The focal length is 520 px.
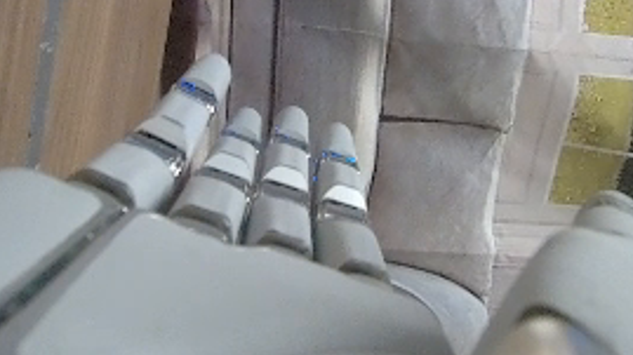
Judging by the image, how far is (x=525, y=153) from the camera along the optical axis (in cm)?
58.2

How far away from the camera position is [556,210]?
0.606m

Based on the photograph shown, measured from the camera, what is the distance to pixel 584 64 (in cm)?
52.6

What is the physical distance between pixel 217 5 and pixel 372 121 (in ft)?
0.658

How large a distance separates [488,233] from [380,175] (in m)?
0.145

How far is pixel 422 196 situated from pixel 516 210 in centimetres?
11.7

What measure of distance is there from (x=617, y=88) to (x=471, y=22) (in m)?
0.176

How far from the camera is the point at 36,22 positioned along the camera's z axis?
282 millimetres

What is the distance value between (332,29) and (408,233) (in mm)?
229

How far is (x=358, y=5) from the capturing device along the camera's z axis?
53.8 centimetres

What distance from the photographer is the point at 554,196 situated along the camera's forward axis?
602 mm

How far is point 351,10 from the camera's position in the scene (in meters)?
0.542

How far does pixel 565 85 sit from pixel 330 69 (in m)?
0.257

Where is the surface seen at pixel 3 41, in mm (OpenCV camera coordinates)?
(-143, -60, 257)

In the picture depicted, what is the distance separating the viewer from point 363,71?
0.564 m

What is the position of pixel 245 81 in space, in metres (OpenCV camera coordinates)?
(-0.073, -0.098, 0.570)

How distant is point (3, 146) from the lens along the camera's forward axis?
0.923 ft

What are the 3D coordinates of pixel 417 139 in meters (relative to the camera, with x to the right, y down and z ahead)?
(0.119, -0.041, 0.588)
